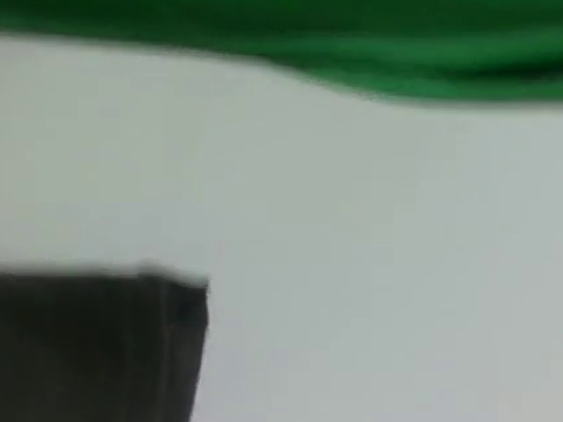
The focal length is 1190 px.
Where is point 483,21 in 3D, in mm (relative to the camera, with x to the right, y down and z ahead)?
(98, -92, 580)

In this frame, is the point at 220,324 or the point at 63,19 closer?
the point at 220,324

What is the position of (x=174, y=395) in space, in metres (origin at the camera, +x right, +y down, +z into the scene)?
(-0.043, 0.074, 0.480)

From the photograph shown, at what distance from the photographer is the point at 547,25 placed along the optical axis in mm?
578

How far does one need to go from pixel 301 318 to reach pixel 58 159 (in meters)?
0.15

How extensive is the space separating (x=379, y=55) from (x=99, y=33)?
5.83 inches

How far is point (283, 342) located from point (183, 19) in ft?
0.64

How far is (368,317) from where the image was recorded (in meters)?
0.50

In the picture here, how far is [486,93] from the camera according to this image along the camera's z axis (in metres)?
0.59

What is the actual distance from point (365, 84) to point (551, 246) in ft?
0.43

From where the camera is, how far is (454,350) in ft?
1.61

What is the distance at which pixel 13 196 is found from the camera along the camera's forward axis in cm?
55.4

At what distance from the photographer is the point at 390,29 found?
591mm

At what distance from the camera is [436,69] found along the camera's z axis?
1.943ft

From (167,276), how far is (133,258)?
0.03 meters

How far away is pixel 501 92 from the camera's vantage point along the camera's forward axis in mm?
585

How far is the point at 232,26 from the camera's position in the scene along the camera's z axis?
60.6 centimetres

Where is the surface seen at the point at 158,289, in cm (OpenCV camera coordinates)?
(-5.1, 3.3, 49.4)

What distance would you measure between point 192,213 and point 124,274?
0.05 m
